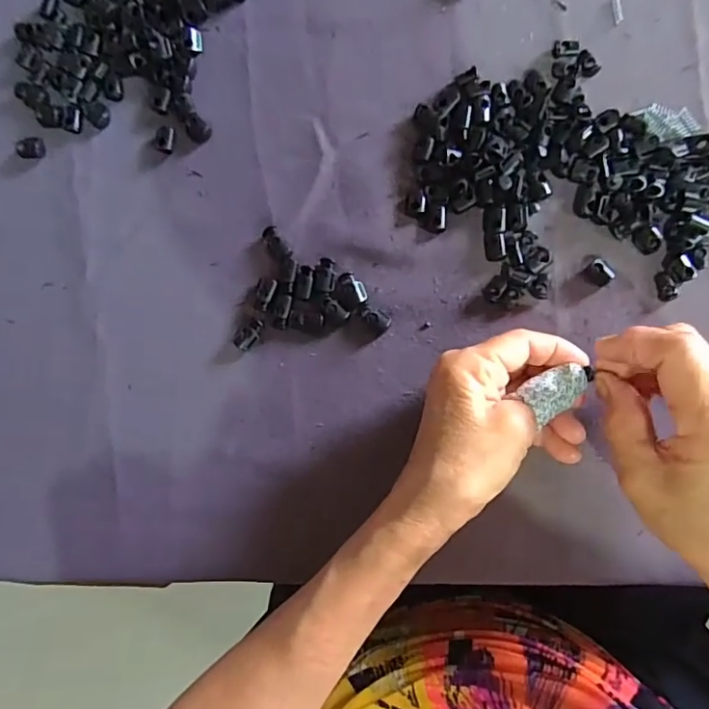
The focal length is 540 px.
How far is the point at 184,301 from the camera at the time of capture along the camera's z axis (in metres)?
0.355

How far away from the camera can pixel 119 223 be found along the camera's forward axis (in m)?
0.365

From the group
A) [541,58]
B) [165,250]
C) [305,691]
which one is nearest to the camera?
[305,691]

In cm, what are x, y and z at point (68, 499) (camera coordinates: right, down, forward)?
(-18.1, 9.5, 35.3)

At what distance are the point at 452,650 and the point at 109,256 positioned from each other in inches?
12.94

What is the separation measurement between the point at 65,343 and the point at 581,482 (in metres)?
0.328

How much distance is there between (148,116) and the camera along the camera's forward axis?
0.367 meters

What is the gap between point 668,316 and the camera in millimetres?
292

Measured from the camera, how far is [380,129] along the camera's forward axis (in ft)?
1.108

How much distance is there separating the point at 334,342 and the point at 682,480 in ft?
0.648

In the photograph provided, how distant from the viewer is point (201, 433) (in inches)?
13.42

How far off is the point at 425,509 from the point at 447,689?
12.2 cm

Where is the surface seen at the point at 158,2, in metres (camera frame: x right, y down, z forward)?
(-0.119, -0.215, 0.365)

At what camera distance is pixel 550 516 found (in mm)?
287

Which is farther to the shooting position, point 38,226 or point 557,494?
point 38,226

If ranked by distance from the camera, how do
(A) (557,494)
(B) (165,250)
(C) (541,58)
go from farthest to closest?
(B) (165,250) → (C) (541,58) → (A) (557,494)

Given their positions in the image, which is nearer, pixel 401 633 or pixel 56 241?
pixel 401 633

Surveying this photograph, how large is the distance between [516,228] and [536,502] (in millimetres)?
157

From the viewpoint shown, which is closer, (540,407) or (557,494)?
(540,407)

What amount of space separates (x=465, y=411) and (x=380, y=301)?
0.103 meters

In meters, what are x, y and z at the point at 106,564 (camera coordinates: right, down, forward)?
(-0.155, 0.134, 0.341)

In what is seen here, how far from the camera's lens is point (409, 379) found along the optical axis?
318 mm

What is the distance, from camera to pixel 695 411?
0.206 m
